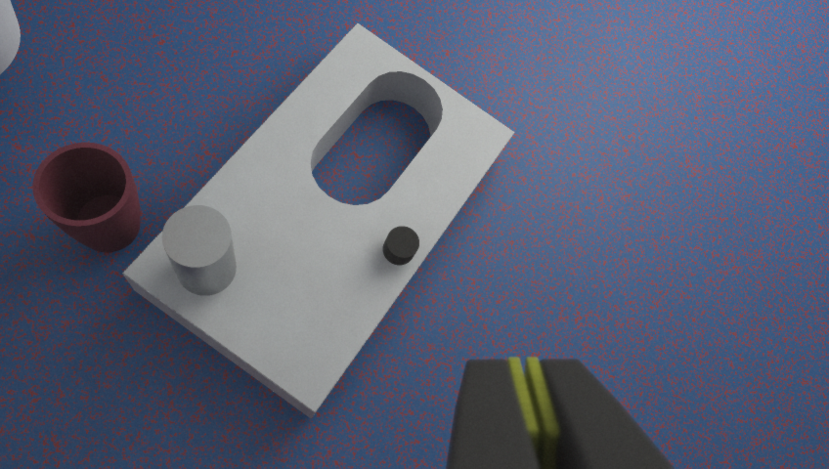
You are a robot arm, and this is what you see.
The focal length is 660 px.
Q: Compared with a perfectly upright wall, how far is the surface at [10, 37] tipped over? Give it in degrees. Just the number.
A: 6
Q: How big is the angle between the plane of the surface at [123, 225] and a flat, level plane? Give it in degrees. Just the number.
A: 86
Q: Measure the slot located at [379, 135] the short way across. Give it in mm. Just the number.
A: 51
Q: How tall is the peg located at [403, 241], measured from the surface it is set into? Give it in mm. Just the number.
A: 14
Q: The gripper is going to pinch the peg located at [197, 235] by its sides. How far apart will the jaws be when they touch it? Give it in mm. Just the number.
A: 31
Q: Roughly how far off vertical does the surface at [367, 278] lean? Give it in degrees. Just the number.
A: 90
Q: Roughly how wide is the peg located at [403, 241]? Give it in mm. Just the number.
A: 19
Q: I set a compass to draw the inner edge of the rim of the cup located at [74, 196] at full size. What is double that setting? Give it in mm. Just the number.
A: 40
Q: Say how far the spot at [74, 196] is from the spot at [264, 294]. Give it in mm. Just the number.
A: 120
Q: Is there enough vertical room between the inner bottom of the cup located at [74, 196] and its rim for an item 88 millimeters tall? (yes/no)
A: No
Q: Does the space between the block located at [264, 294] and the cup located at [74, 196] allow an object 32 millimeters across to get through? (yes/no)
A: No
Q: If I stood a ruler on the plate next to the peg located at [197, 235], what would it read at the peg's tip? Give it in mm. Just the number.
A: 50
